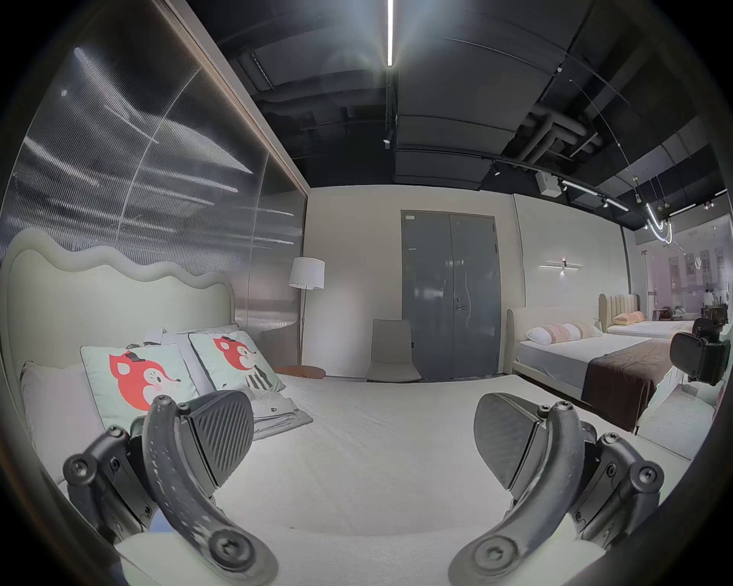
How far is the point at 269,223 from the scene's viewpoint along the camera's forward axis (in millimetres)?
2025

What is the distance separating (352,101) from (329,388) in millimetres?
3111

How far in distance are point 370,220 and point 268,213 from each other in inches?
56.37

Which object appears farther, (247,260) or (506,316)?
(506,316)

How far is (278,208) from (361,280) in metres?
1.38

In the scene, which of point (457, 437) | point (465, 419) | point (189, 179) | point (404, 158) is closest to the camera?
point (457, 437)

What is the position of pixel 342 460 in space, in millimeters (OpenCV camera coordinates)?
(-73, 494, 511)

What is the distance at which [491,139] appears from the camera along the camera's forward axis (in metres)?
1.76

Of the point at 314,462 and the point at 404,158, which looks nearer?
the point at 314,462

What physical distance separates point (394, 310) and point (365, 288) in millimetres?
477

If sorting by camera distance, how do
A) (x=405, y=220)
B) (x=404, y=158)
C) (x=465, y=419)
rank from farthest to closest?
1. (x=405, y=220)
2. (x=404, y=158)
3. (x=465, y=419)

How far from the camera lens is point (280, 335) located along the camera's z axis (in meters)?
2.25

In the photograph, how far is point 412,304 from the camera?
2.82 metres

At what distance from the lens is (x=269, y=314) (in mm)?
2031

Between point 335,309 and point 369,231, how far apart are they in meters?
1.17

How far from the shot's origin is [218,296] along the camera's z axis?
1.22 meters

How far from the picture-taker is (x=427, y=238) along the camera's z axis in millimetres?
2859

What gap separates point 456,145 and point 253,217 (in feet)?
7.58

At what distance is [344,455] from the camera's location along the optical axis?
53.9cm

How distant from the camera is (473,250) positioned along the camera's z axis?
9.171ft

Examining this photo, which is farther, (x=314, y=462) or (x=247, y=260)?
(x=247, y=260)

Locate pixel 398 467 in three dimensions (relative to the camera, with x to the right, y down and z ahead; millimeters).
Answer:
(88, 495, 478)

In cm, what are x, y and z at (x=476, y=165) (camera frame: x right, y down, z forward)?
(142.0, -166.5, 227.7)
